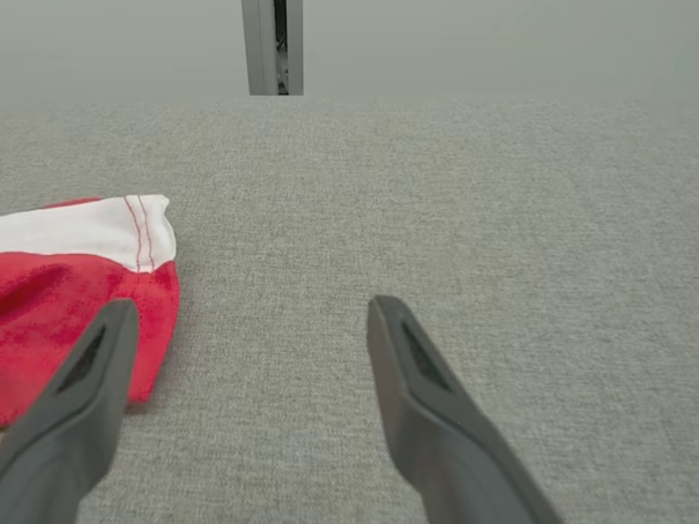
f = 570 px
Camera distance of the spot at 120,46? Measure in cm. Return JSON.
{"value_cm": 63.0}
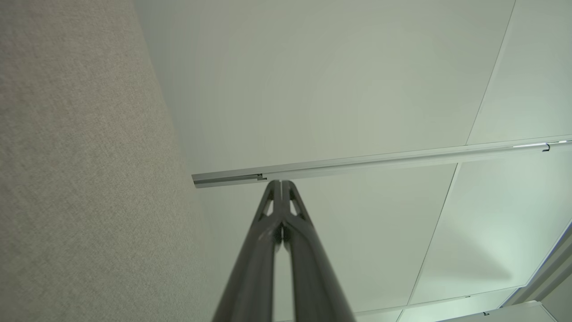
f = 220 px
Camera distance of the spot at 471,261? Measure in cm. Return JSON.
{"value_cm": 116.5}
